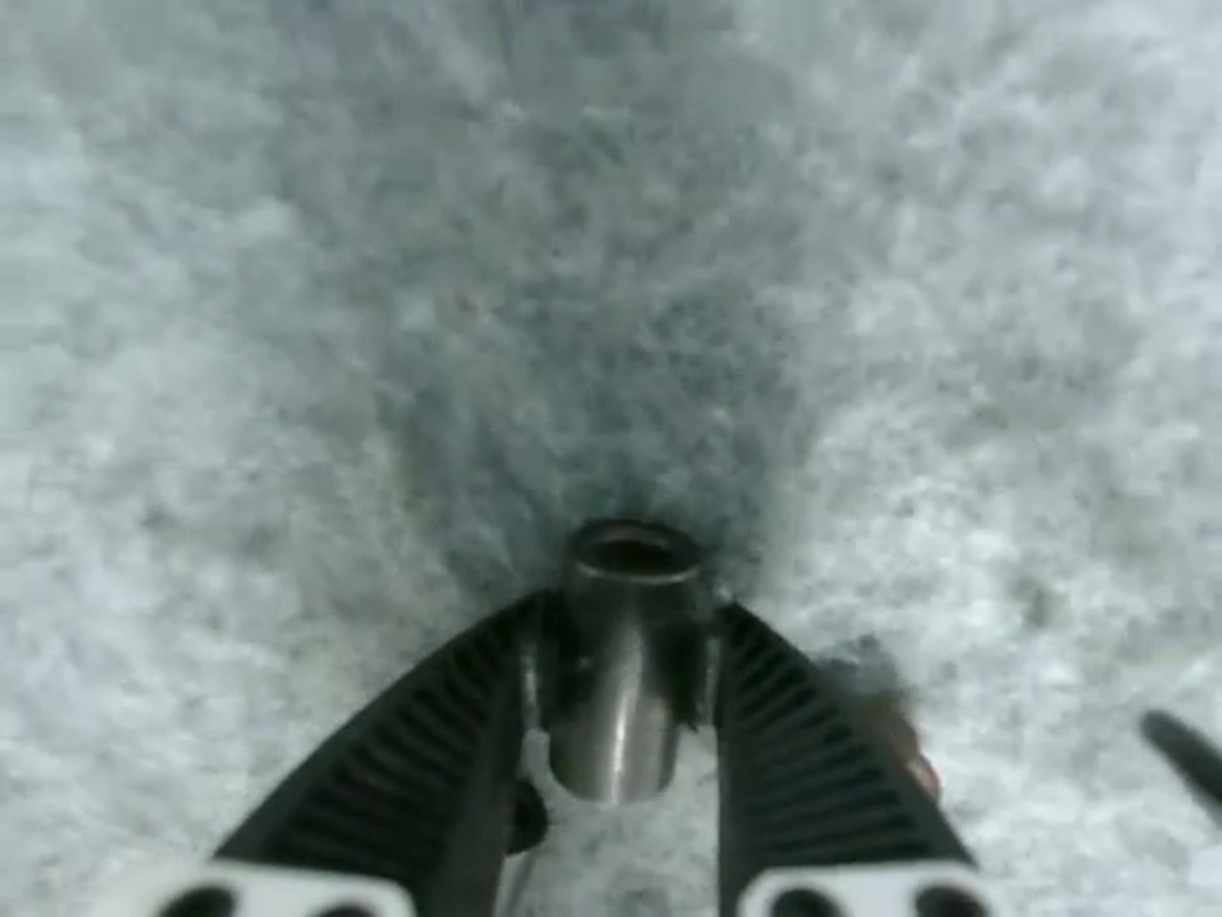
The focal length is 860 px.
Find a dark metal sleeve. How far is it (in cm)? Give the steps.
Position in the image: (615, 698)
Endpoints: (607, 800), (643, 524)
Span in pixels = sqrt((643 - 607)^2 + (800 - 524)^2) = 278 px
Real span ≈ 3.6 cm
Distance = focal length * real span / span in pixels = 860 * 3.6 / 278 = 11.1 cm
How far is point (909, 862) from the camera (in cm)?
8.0
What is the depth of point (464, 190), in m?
0.098
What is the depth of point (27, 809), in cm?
13.0
